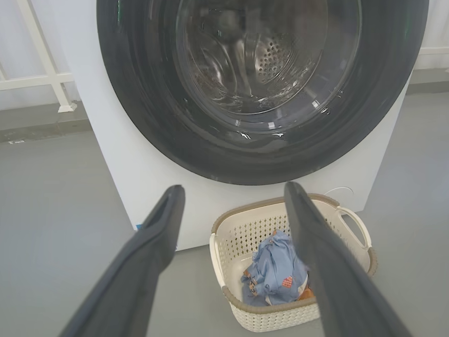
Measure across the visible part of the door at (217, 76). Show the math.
Physical size ≈ 46.0 cm
Endpoints: (109, 76), (408, 76)
Size in pixels = 408 - 109 = 299 px
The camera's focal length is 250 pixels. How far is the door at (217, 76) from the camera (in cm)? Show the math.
Distance from the camera = focal length × physical size / size in pixels = 250 × 46.0 / 299 = 38.5 cm
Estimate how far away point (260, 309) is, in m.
0.378
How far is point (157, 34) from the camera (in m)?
0.335
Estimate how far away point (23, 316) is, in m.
0.482
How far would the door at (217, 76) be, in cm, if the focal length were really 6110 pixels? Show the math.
Distance from the camera = focal length × physical size / size in pixels = 6110 × 46.0 / 299 = 940.0 cm
